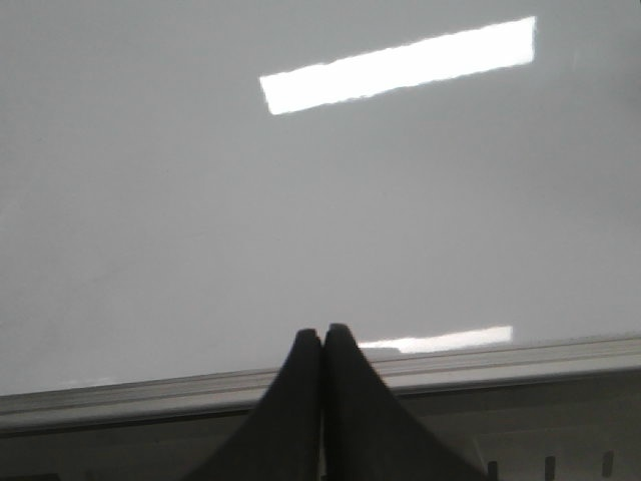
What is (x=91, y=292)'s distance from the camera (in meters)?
0.315

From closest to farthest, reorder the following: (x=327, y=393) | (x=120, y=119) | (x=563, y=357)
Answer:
(x=327, y=393) < (x=563, y=357) < (x=120, y=119)

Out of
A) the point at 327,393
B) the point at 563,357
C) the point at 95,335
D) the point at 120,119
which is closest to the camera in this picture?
the point at 327,393

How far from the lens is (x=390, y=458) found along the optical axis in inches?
2.59

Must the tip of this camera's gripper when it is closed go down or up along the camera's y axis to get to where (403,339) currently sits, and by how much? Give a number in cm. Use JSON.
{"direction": "down", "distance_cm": 3.2}

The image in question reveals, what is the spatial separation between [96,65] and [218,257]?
0.171 metres

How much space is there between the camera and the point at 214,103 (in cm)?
33.5

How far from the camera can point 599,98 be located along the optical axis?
11.98 inches

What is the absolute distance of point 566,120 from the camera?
0.997 ft

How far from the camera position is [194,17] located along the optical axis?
0.352 m

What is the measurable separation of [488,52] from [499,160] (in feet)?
0.244

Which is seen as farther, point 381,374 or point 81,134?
point 81,134

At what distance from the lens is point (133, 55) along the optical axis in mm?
352

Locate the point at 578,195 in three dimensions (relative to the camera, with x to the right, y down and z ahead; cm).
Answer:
(15.0, -2.0, 29.3)

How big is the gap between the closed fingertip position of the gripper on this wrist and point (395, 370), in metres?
0.175

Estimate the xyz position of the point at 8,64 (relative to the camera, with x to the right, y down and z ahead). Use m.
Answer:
(-0.233, -0.122, 0.364)

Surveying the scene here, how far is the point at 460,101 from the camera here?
315 millimetres

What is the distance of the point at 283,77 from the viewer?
33.3 cm

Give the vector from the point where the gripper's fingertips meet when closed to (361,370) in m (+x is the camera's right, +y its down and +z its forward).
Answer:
(0.006, -0.006, -0.026)

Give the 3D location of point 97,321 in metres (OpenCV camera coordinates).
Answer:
(-0.142, 0.057, 0.310)

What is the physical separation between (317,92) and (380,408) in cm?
27.6

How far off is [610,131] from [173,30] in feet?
0.973

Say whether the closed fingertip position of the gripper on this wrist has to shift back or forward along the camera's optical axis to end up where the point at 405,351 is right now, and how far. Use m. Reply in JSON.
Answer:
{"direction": "forward", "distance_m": 0.166}

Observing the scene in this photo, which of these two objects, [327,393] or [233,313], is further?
[233,313]

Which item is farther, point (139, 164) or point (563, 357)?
point (139, 164)

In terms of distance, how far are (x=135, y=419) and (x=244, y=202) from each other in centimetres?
14.4

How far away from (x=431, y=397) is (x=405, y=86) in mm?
200
